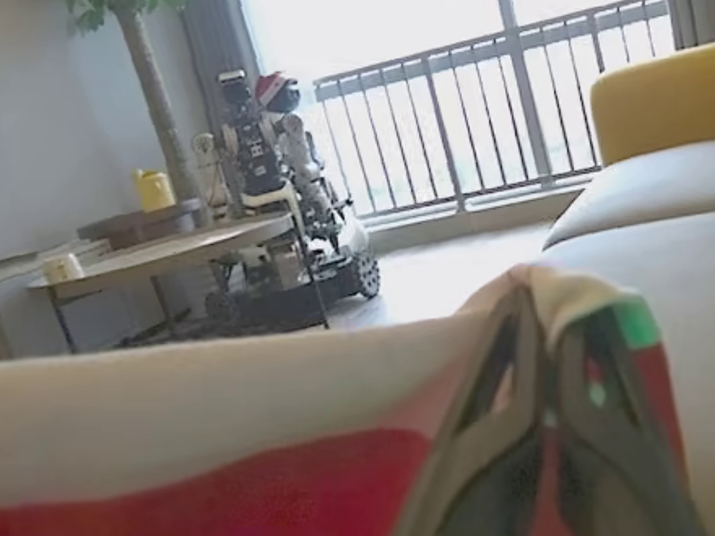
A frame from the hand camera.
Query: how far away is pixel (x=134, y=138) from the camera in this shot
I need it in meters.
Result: 4.02 metres
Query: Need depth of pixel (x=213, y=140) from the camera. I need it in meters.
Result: 3.34 metres
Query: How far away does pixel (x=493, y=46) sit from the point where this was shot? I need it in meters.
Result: 4.12 metres
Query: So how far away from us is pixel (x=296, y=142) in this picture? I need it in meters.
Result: 3.32 metres
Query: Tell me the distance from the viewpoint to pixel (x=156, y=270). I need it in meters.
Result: 2.56 metres
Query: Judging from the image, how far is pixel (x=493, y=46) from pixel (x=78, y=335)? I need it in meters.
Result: 2.39 metres
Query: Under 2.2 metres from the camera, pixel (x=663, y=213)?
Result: yes
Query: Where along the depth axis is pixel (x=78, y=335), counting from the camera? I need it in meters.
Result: 3.07 metres
